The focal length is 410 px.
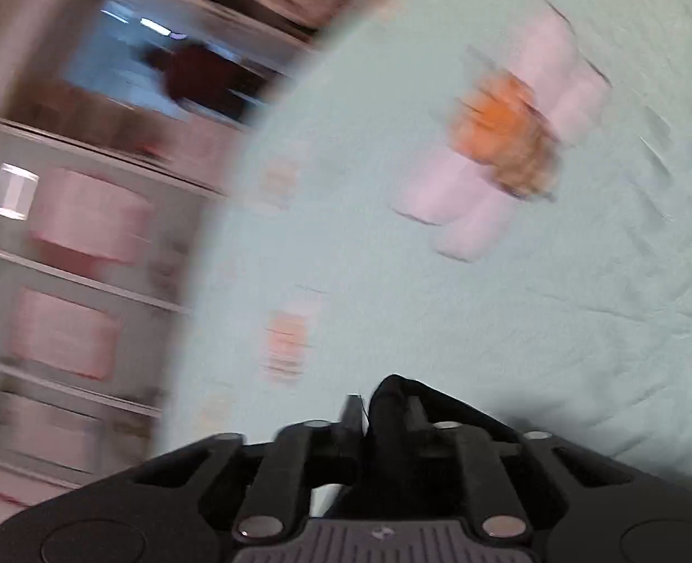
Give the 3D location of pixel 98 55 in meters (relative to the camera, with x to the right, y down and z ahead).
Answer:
(-1.738, -1.575, 2.157)

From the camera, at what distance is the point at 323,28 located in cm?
131.1

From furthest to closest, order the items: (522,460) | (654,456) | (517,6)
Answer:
(517,6) → (654,456) → (522,460)

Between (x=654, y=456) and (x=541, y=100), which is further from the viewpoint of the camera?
(x=541, y=100)

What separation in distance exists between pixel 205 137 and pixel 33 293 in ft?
4.344

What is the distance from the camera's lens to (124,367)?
2122 mm

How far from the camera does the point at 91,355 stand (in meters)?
2.031

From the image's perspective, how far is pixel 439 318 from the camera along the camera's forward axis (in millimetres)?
234

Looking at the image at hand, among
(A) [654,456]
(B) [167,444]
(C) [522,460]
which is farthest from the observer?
(B) [167,444]

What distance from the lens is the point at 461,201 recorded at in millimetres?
246

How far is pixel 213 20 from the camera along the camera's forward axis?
2049 mm

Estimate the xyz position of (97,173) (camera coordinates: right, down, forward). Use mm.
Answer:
(-1374, -605, 1918)

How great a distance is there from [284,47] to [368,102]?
217.5 centimetres

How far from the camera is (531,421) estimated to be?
157 mm

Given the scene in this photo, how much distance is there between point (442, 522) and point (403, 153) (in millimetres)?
312

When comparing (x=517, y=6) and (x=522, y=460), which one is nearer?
(x=522, y=460)

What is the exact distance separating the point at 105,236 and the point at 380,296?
7.178ft

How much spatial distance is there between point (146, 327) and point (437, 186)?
2.264 metres

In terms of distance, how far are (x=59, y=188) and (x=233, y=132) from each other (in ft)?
3.473

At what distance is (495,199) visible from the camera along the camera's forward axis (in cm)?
22.0

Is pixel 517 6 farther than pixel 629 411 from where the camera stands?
Yes

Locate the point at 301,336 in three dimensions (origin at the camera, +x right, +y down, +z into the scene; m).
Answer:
(-0.045, 0.054, 0.405)

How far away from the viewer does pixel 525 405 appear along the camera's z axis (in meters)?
0.163
